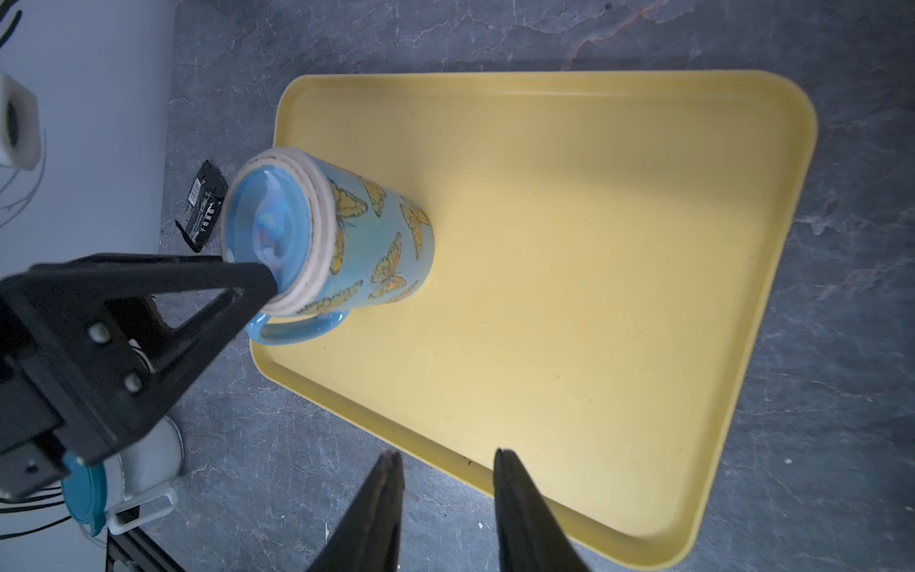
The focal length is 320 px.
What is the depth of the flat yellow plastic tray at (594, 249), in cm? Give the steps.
Physical span ≈ 27.3 cm
Edge pixels: (442, 471), (563, 72)
Apparent span = √((563 - 442)² + (471 - 72)²) = 417 px
Depth = focal length × physical span / apparent span = 320 × 27.3 / 417 = 20.9 cm
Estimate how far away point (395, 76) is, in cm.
25.0
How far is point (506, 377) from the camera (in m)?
0.231
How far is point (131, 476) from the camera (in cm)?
35.6
